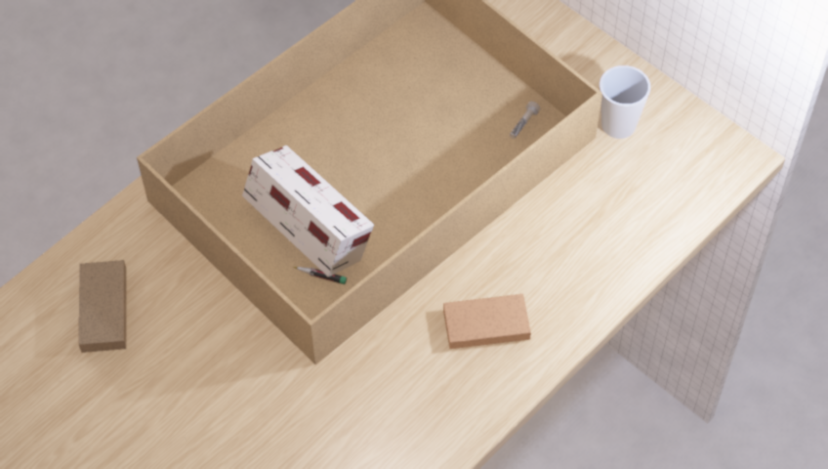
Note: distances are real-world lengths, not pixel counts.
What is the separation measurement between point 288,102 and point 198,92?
1.24m

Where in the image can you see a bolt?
(524,119)

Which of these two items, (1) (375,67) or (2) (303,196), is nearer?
(2) (303,196)

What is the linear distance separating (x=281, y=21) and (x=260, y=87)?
1.43 m

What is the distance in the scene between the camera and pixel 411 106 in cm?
273.7

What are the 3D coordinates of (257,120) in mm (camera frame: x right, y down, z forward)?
(-253, -184, 2716)

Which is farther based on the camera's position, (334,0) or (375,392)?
(334,0)

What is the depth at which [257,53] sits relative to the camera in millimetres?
4005

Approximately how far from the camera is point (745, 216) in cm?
287.3

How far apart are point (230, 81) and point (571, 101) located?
1.46 metres

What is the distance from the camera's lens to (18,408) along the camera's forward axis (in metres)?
2.45

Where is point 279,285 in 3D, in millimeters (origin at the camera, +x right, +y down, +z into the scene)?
(-204, 78, 2558)

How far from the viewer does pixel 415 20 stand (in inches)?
111.61

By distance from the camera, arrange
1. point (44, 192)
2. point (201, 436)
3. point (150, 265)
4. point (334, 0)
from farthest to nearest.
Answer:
point (334, 0) > point (44, 192) > point (150, 265) > point (201, 436)

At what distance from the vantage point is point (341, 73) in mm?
2775

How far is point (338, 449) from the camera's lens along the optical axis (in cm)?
241.4

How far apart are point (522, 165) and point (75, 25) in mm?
1827

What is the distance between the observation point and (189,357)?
249.7cm
